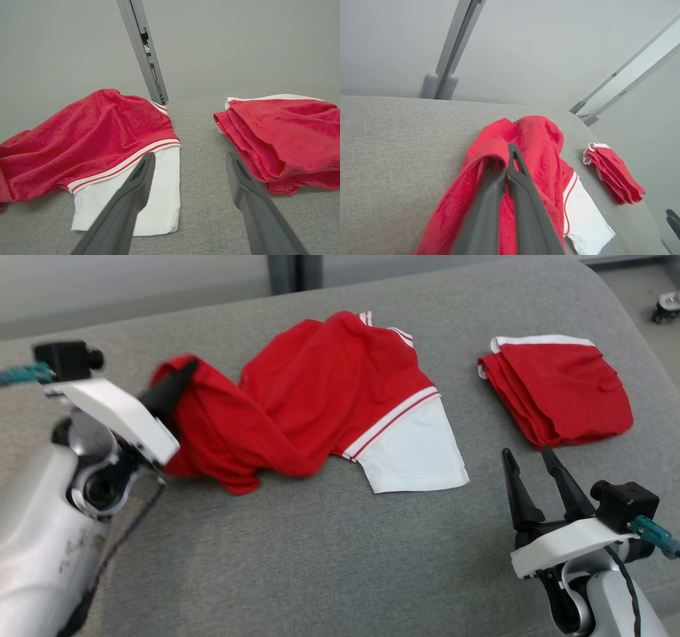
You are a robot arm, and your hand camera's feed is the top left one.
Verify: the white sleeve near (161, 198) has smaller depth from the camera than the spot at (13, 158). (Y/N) Y
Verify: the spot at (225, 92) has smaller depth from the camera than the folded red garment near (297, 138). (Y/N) N
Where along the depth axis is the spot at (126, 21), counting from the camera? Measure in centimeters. 57.0
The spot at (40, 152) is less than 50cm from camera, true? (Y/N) Y
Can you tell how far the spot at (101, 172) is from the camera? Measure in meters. 0.234
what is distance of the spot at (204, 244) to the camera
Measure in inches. 5.5
